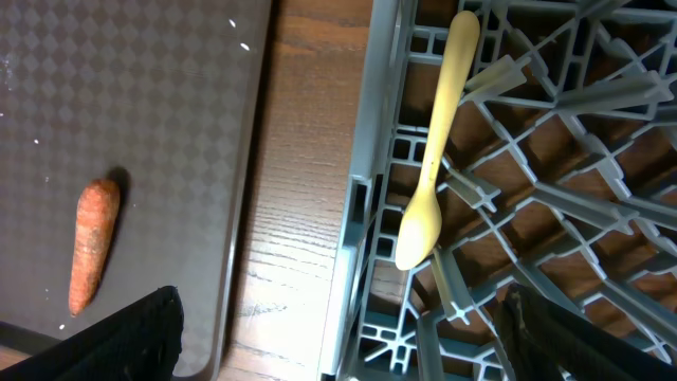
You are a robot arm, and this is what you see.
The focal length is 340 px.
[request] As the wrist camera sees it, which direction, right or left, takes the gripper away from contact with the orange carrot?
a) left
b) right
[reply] b
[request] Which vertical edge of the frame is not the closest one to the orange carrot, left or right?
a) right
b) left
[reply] a
